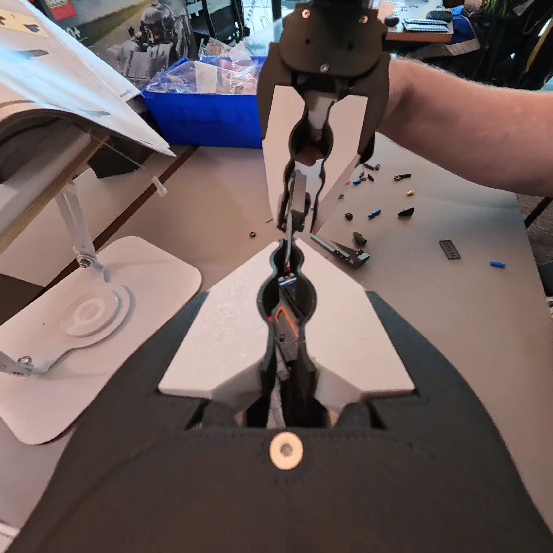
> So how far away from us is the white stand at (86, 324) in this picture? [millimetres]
About 310 mm
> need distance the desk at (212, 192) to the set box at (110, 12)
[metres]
About 0.310 m
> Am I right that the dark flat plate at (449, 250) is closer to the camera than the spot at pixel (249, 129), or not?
Yes
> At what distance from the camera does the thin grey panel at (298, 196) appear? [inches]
About 6.7 in
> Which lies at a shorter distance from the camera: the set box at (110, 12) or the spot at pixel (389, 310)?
The spot at pixel (389, 310)
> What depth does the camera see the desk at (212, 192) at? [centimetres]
About 45.7 cm
